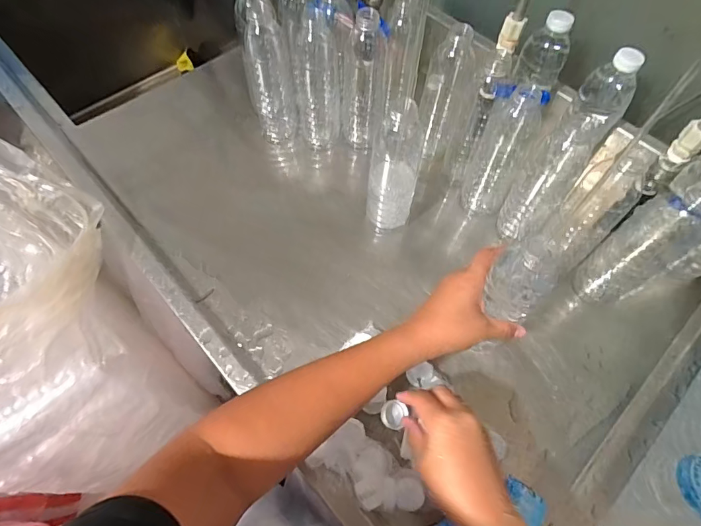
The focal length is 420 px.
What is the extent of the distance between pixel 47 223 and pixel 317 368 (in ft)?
1.463

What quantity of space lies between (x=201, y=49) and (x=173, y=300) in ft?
3.563

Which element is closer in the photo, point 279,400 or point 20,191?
point 279,400

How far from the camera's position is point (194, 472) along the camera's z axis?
0.944 feet

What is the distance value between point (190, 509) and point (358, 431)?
0.210 m

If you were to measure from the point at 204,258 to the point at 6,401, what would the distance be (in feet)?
0.892

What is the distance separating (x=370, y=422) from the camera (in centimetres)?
47.8

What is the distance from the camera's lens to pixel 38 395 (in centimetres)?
49.6

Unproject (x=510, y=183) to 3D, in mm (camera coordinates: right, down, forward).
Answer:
(215, -107, 565)

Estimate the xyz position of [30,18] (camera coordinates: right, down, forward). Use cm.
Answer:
(-76.2, -58.3, 100.4)

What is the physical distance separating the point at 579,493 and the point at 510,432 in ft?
0.287

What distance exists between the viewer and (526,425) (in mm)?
490

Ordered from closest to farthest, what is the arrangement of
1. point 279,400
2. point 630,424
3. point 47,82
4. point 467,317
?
point 279,400
point 467,317
point 630,424
point 47,82

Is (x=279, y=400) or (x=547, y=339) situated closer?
(x=279, y=400)

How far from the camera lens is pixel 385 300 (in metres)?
0.565

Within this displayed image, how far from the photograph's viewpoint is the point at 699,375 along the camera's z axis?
20.24 inches

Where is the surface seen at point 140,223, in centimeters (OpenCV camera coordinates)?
(-29.7, -5.7, 59.7)

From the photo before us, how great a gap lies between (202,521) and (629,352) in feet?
1.695

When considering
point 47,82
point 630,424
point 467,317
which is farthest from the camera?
point 47,82

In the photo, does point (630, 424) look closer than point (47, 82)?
Yes

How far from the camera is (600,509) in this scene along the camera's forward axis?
0.442 m

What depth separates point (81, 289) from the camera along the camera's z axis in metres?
0.516

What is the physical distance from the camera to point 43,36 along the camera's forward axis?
1051 millimetres
